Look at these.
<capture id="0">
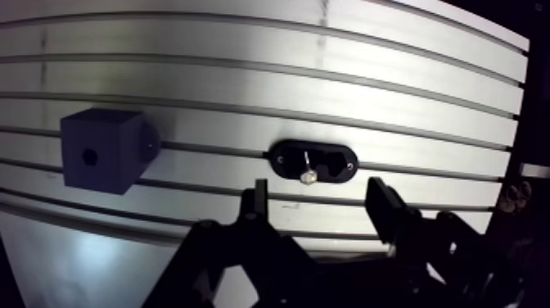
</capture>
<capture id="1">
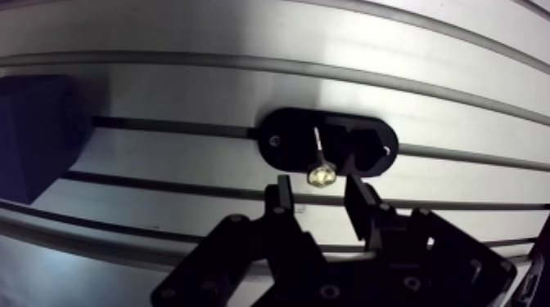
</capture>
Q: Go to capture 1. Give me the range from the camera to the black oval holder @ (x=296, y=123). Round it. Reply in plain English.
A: I'd say 21 centimeters.
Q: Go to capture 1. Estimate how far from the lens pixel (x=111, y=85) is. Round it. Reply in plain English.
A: Maybe 21 centimeters.
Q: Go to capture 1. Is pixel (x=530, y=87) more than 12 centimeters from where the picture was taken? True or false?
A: true
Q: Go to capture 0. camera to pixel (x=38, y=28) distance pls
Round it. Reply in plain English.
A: Roughly 31 centimeters from the viewpoint.
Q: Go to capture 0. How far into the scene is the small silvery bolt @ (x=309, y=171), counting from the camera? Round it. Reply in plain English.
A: Depth: 32 centimeters.
